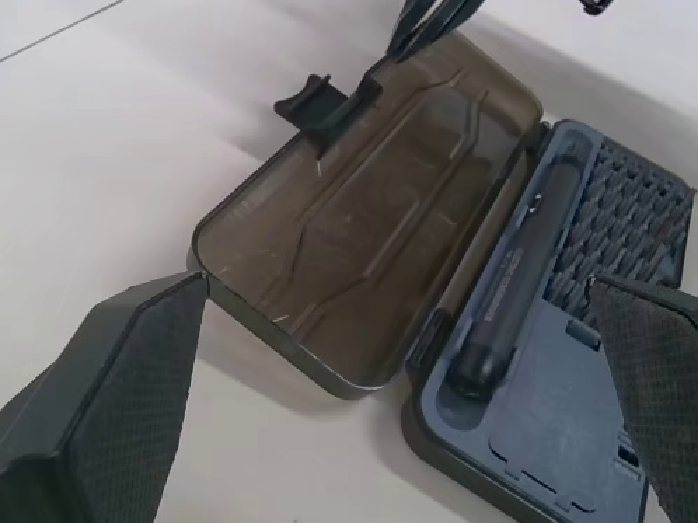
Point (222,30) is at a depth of 29.5 centimeters.
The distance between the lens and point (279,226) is 21.8 centimeters.
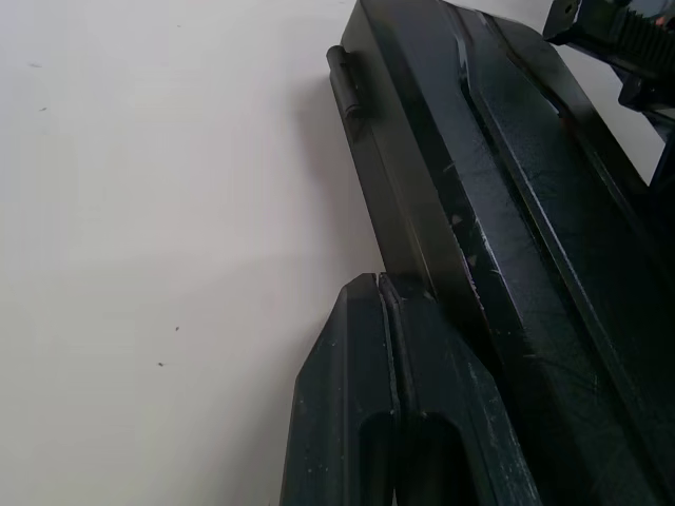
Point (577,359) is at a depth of 7.2 centimeters.
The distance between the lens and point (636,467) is 6.6 centimeters.
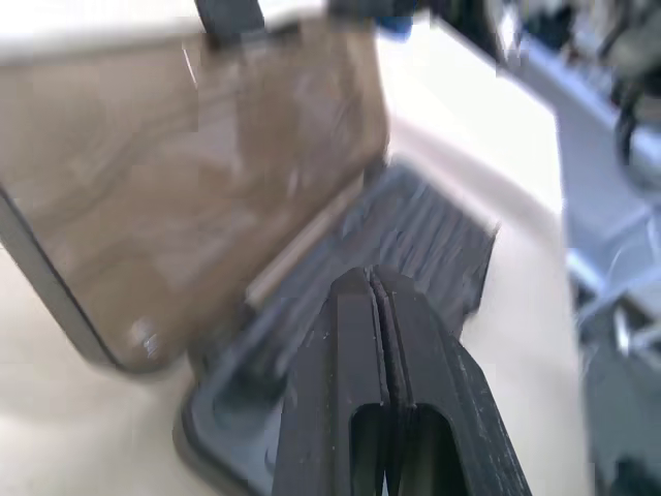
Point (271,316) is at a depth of 15.3 centimeters.
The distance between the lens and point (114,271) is 11.4 centimeters.
